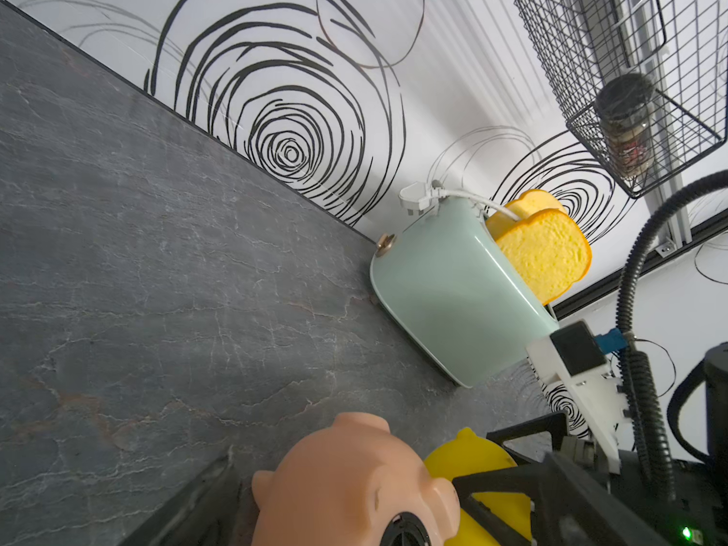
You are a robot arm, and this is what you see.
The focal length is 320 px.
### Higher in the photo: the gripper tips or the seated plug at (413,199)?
In the photo, the seated plug at (413,199) appears higher than the gripper tips.

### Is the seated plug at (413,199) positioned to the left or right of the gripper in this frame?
The seated plug at (413,199)? right.

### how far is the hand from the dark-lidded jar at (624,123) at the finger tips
Around 33.8 centimetres, I'd say.

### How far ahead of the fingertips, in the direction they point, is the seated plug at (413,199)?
Estimated 31.3 centimetres.

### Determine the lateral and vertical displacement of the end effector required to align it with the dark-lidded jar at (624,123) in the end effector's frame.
Shift 21.0 centimetres to the right and 7.5 centimetres up.

